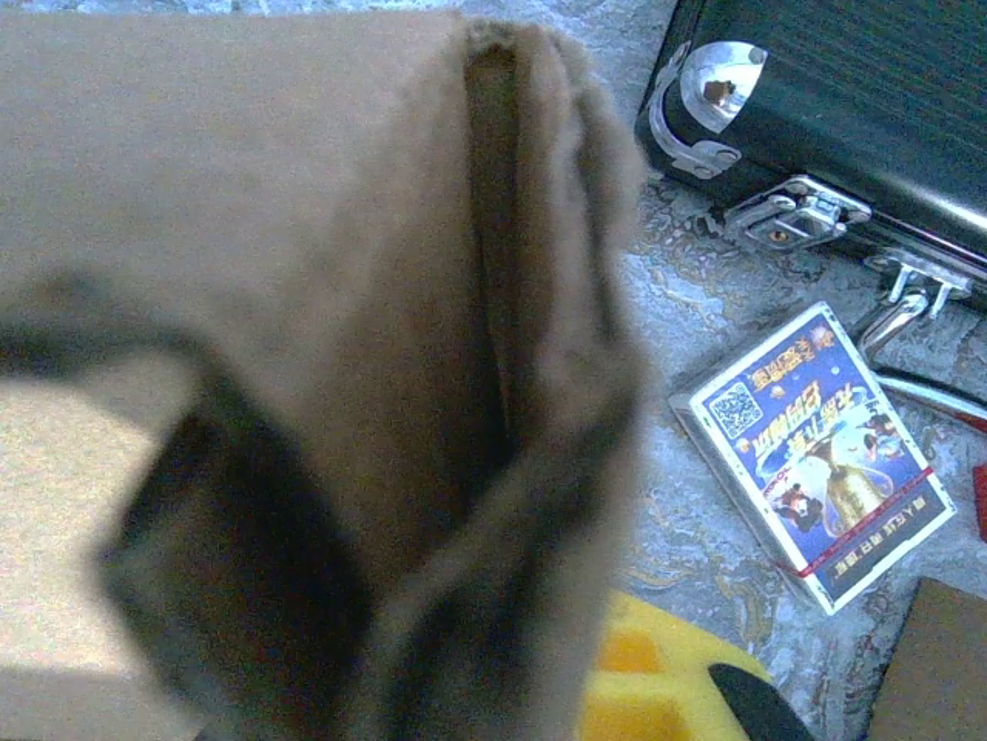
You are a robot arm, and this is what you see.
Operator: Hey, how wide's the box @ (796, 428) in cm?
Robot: 6.2
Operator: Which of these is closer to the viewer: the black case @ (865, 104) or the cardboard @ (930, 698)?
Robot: black case
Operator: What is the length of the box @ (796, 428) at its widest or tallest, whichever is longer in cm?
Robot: 8.7
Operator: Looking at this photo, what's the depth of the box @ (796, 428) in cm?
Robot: 19.7
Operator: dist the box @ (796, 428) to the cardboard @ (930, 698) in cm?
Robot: 10.2
